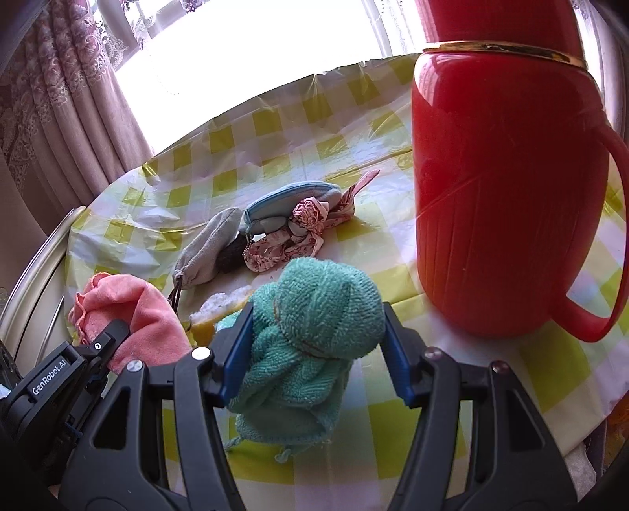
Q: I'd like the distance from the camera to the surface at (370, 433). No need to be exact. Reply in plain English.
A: 0.12 metres or so.
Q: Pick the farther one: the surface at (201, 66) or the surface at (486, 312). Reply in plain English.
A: The surface at (201, 66), I'd say.
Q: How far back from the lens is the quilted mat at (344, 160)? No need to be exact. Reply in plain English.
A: No quilted mat in view, so I can't say.
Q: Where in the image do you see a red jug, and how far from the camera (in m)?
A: (503, 189), 0.07 metres
